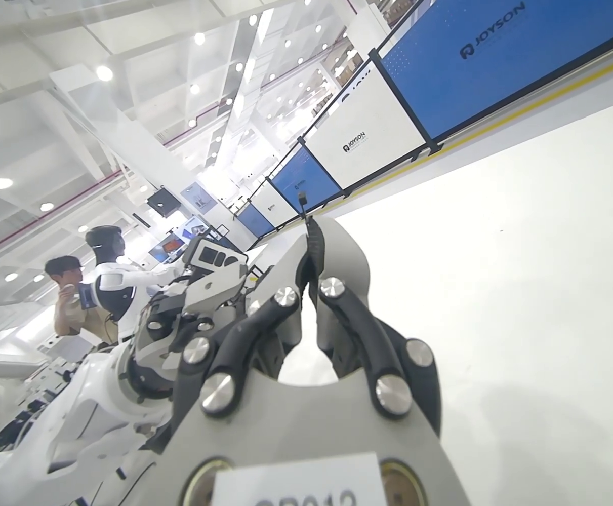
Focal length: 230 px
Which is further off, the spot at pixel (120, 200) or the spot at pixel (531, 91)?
It would be the spot at pixel (120, 200).

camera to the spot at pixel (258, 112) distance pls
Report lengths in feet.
Roughly 16.9 feet from the viewpoint.

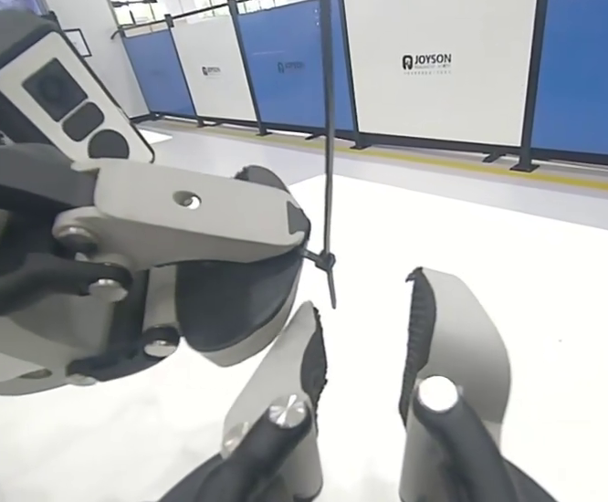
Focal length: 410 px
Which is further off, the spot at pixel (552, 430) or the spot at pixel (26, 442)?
It would be the spot at pixel (26, 442).

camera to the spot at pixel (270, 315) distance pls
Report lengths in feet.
Roughly 0.4 feet from the viewpoint.

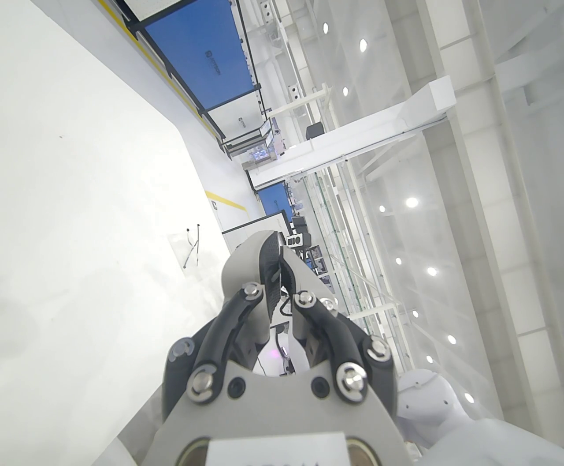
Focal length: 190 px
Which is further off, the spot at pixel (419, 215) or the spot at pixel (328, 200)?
It would be the spot at pixel (328, 200).

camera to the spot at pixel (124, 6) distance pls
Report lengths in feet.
Roughly 4.8 feet from the viewpoint.

